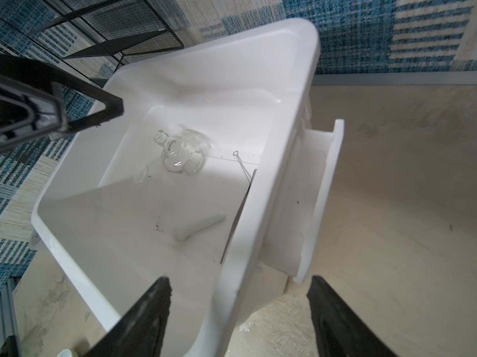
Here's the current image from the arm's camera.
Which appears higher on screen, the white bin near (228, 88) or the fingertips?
In the image, the white bin near (228, 88) appears higher than the fingertips.

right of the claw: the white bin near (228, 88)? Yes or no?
No

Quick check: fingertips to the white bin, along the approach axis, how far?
191 mm forward.

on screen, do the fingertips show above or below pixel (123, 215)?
The fingertips appear below pixel (123, 215) in the image.

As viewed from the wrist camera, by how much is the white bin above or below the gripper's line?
The white bin is 67 mm up.

